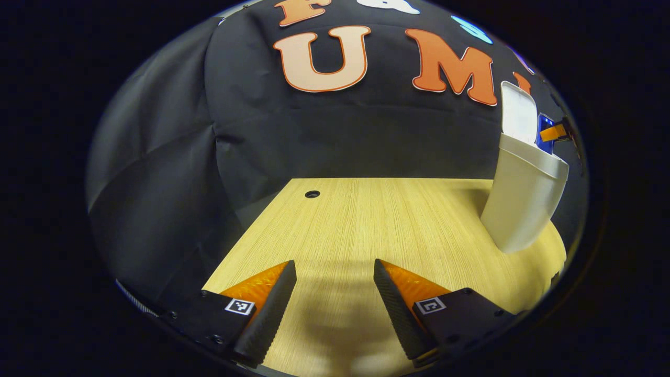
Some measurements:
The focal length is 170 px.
| the surface at (209, 240)–the surface at (322, 104) distance | 72.4 cm |
| the surface at (327, 121)–the surface at (316, 269) distance | 51.0 cm |
| the surface at (447, 95)–the surface at (393, 162) distance | 36.8 cm |
